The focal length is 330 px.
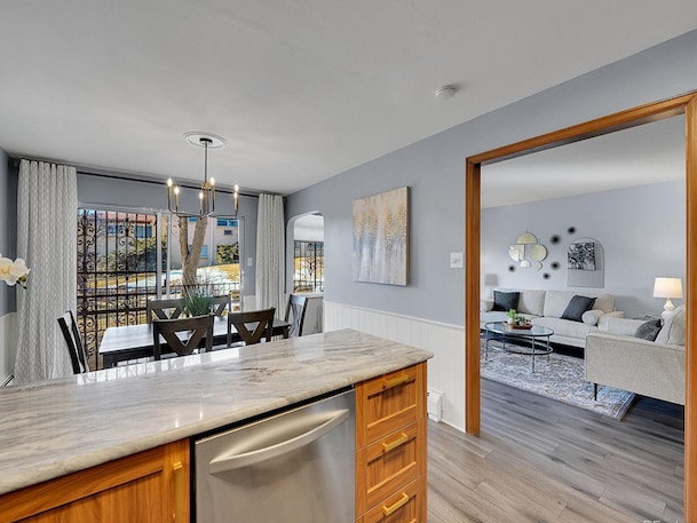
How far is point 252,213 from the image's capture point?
528 centimetres

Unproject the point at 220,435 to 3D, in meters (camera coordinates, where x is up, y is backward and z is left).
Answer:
(-0.49, -0.94, 0.36)

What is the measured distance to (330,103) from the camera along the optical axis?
238 centimetres

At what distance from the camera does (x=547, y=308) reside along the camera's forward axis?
558 cm

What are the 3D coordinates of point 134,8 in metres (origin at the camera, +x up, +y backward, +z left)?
(1.11, -1.47, 0.94)

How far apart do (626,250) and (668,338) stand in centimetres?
293

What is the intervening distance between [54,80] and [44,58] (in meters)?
0.25

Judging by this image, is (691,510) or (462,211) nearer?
(691,510)

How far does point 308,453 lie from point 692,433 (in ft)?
6.11

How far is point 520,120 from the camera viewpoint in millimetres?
2332

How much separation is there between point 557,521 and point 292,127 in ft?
10.2

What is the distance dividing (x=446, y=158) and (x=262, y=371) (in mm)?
2350

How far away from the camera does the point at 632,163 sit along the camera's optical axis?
12.6ft

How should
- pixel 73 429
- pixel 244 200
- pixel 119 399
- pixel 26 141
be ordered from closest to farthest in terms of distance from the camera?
pixel 73 429, pixel 119 399, pixel 26 141, pixel 244 200

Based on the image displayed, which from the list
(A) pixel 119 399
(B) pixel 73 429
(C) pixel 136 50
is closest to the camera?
(B) pixel 73 429

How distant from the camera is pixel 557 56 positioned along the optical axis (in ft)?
6.00

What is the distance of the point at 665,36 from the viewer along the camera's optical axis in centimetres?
165

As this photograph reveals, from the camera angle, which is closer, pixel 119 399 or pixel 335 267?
pixel 119 399

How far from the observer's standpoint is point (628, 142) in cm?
321

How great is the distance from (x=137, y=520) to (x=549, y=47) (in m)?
2.56

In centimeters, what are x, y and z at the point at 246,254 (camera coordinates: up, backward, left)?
(11, -526, 161)

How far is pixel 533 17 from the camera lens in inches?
60.5

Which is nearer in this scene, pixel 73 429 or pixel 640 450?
pixel 73 429
